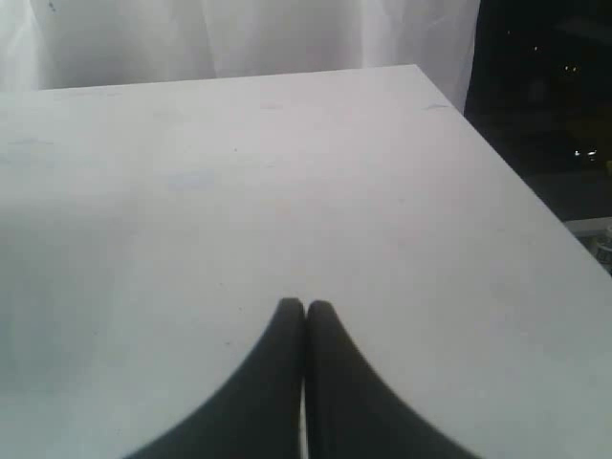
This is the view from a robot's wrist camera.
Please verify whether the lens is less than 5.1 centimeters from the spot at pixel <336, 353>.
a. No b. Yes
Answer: a. No
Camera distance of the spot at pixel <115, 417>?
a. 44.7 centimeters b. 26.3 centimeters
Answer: b. 26.3 centimeters
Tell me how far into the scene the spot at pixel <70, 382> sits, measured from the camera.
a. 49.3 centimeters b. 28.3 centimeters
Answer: b. 28.3 centimeters
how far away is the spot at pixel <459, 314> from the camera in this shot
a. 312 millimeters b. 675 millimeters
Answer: a. 312 millimeters
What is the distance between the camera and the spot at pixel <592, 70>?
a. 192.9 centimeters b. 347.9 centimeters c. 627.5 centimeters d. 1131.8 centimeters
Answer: a. 192.9 centimeters
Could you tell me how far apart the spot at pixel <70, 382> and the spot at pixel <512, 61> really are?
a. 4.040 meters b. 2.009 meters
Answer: b. 2.009 meters
